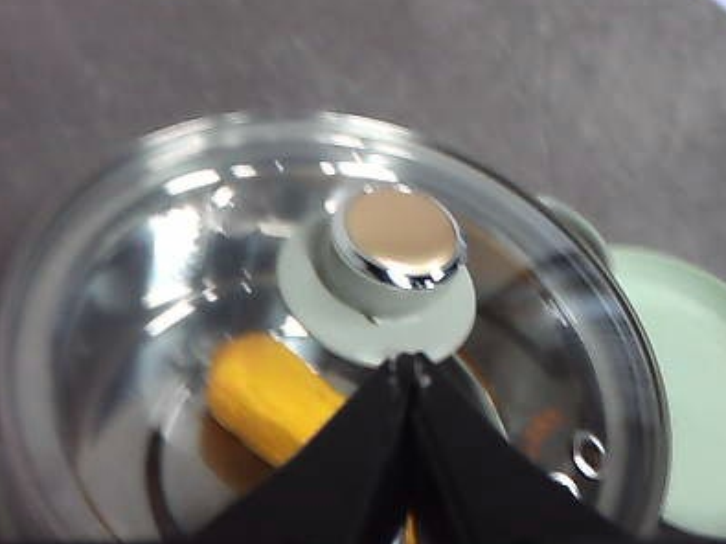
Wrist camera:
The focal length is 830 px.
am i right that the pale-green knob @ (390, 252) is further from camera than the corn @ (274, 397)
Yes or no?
no
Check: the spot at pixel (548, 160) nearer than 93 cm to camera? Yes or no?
yes
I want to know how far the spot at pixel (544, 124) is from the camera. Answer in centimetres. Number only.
67.3
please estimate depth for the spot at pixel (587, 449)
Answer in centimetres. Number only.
33.2
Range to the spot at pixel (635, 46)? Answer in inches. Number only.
31.4
